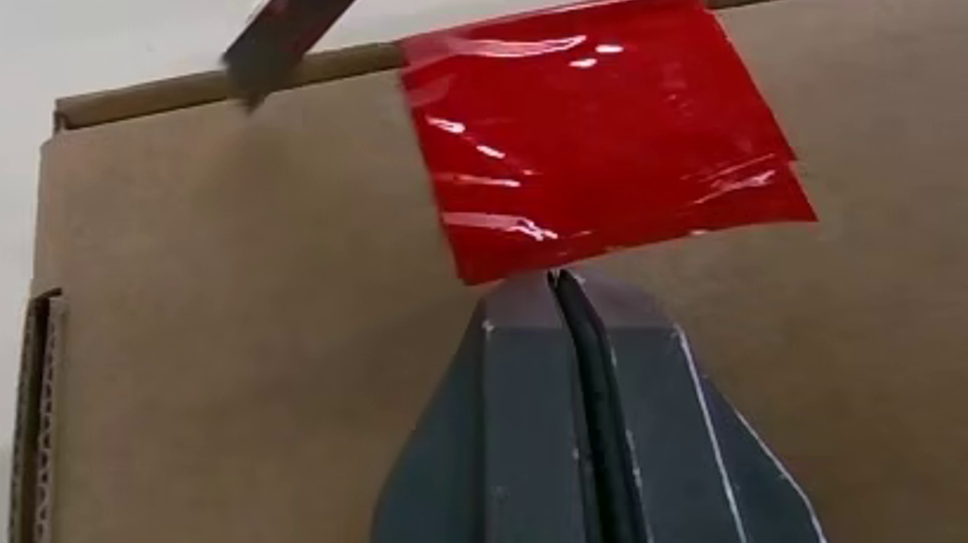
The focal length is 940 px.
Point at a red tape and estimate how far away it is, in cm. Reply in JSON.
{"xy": [593, 128], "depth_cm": 12.8}
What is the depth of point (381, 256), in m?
0.114
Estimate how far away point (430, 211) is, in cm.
11.9
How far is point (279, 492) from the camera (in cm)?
9.4
